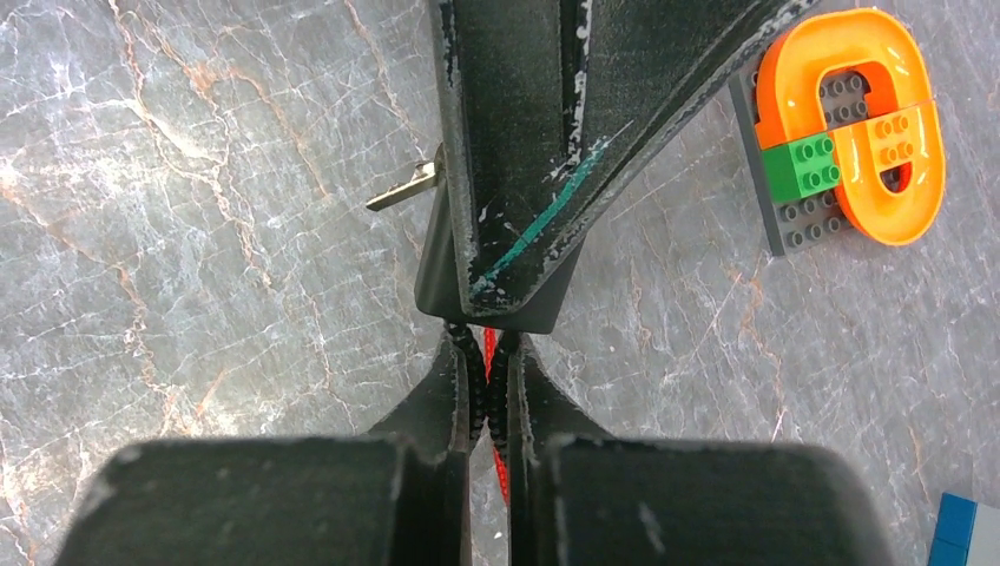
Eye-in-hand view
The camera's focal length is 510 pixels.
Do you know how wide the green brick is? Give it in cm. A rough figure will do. Approximately 4 centimeters.
